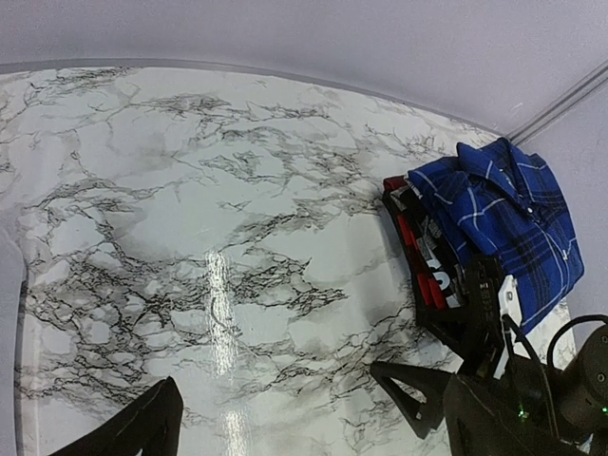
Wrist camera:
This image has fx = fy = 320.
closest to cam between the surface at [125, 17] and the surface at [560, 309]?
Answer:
surface at [125, 17]
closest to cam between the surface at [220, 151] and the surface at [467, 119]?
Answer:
surface at [220, 151]
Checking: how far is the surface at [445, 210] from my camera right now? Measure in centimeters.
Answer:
30.2
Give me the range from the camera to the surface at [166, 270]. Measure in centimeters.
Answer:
28.4
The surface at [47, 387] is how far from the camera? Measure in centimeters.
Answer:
19.8
